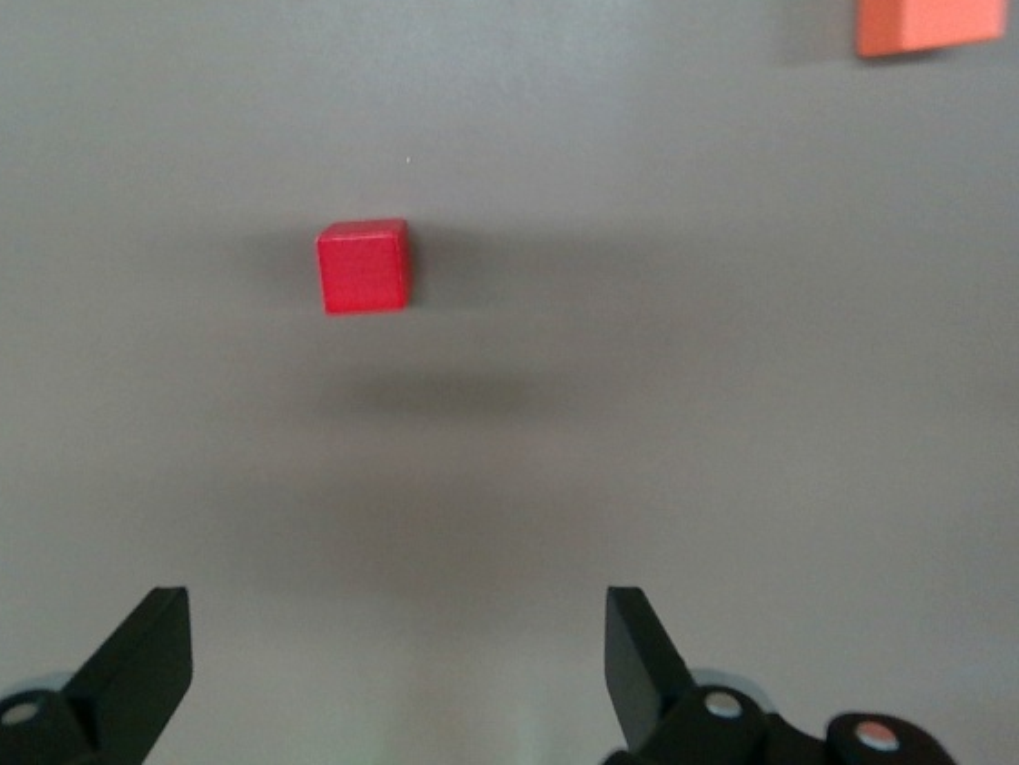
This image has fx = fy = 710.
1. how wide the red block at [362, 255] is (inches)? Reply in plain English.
For the red block at [362, 255], the width is 2in.
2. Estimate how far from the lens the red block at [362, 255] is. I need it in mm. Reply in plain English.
From where the picture was taken, the red block at [362, 255] is about 410mm away.
